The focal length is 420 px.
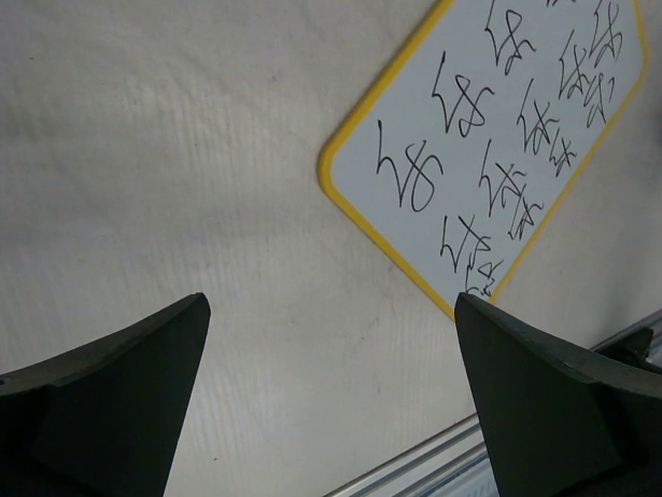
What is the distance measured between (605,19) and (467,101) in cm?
15.8

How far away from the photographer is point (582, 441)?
72mm

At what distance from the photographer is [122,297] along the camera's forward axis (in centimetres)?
20.0

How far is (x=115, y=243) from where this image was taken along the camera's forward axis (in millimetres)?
191

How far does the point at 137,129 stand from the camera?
0.183 m

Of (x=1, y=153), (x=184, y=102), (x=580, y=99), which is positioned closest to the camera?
(x=1, y=153)

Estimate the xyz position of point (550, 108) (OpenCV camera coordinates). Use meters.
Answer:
(0.170, -0.108, 0.324)

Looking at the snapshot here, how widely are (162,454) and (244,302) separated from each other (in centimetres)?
12.6

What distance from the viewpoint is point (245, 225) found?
222 millimetres

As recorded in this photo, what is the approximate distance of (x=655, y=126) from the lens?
1.377 ft

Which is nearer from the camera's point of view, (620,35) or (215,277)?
(215,277)

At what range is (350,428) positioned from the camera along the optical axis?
1.023 ft

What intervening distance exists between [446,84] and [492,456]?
8.67 inches

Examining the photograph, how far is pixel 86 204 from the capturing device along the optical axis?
0.181 meters

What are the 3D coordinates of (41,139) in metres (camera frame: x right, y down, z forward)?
(-0.114, -0.043, 0.167)

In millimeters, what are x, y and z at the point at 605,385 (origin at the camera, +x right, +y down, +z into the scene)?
(47, 23, 71)

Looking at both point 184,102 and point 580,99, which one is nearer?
point 184,102

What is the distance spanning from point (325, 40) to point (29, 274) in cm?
17.5

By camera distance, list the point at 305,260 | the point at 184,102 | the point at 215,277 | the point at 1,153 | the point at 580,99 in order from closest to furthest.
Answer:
the point at 1,153, the point at 184,102, the point at 215,277, the point at 305,260, the point at 580,99

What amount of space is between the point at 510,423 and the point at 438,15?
230mm

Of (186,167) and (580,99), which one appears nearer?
(186,167)

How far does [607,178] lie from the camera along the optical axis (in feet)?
1.313

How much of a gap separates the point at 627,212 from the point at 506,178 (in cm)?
22.1
